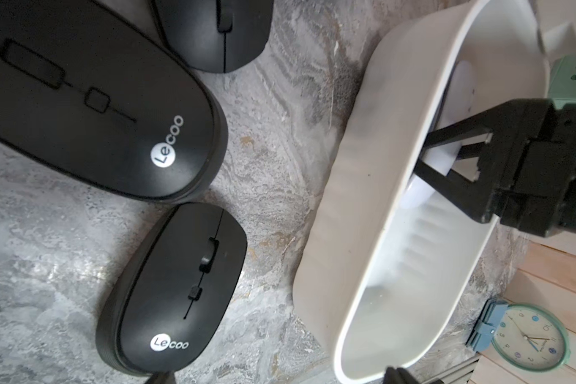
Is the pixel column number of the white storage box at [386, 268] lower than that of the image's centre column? no
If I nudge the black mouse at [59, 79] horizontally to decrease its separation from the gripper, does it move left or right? right
